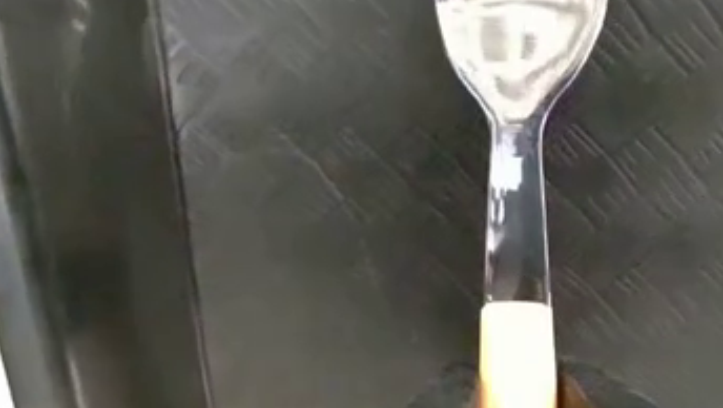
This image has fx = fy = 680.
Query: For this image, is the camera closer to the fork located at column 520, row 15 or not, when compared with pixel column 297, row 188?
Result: yes
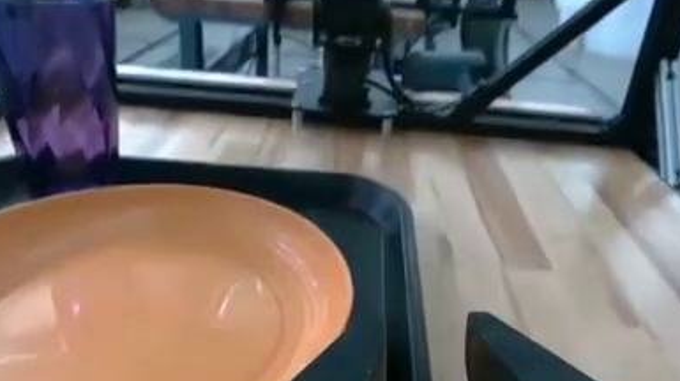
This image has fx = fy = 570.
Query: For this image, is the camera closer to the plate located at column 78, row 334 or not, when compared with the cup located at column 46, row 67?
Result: yes
